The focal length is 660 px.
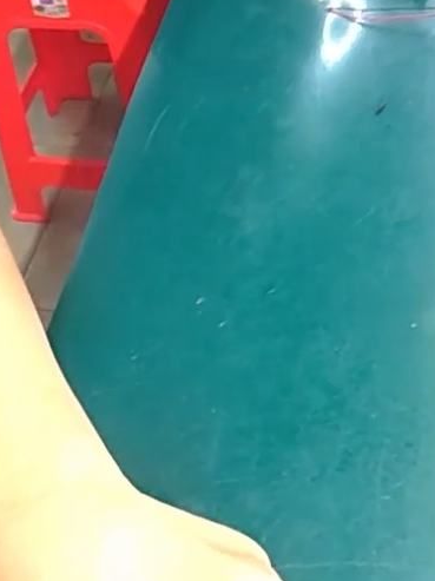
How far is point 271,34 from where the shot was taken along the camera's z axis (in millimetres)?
404

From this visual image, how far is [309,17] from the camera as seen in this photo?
0.42 meters

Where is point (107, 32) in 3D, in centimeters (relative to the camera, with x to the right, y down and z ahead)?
(-15.9, -37.5, 93.7)

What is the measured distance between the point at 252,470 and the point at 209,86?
8.91 inches

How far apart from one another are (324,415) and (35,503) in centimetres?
13.4

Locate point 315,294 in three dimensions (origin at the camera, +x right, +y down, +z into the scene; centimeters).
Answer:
(4.7, 0.2, 31.0)

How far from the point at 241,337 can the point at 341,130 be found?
145 millimetres

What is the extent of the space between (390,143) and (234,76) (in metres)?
0.10

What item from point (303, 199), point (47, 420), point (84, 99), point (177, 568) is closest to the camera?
point (177, 568)

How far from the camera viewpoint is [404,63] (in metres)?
0.41

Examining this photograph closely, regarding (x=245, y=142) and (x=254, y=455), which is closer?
(x=254, y=455)

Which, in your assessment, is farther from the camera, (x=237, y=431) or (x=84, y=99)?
(x=84, y=99)

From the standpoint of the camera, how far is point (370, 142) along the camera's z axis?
0.37 meters

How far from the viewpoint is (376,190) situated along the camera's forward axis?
34.5 centimetres

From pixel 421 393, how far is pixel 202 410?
3.71 inches

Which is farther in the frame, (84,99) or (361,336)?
(84,99)

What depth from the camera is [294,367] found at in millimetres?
292

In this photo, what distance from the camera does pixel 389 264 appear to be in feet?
1.04

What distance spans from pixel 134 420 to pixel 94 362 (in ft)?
0.11

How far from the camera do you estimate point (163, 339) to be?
30.1cm

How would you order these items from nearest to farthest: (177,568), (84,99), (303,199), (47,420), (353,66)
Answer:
(177,568)
(47,420)
(303,199)
(353,66)
(84,99)

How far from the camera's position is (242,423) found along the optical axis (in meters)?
0.28

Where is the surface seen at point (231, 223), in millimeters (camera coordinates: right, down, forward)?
(7, -34, 332)
